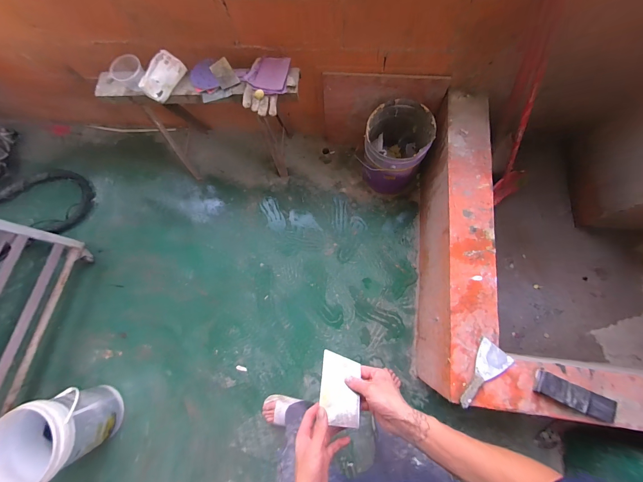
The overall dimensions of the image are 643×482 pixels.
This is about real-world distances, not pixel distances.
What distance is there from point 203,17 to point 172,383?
153.7cm

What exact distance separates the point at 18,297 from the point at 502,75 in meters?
2.483

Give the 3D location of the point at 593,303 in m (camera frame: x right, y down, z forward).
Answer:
(1.192, 0.274, 1.193)

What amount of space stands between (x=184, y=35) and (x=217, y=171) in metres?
0.648

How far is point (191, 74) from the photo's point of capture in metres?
1.039

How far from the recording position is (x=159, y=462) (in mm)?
1235

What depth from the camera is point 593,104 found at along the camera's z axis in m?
1.127

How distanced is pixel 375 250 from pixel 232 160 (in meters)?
0.963

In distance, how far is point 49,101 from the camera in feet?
4.776

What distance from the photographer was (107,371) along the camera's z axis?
1.331 meters

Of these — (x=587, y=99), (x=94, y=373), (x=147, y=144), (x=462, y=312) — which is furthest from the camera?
(x=147, y=144)

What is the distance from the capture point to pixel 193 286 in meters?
1.380

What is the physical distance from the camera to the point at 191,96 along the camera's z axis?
104.3 cm

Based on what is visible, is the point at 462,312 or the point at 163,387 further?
the point at 163,387

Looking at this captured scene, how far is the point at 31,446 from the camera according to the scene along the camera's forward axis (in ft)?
3.370

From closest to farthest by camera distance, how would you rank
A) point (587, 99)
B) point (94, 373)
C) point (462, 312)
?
1. point (462, 312)
2. point (587, 99)
3. point (94, 373)

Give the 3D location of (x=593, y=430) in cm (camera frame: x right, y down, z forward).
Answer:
(105.4, 73.4, 105.6)

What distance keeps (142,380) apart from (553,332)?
189.3 centimetres

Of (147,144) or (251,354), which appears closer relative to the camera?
(251,354)

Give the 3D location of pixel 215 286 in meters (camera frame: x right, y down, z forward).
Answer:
(-0.538, 0.231, 1.386)

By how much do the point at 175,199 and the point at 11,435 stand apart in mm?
1136

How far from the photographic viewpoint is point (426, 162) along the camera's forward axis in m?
1.355

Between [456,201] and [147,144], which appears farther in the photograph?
[147,144]
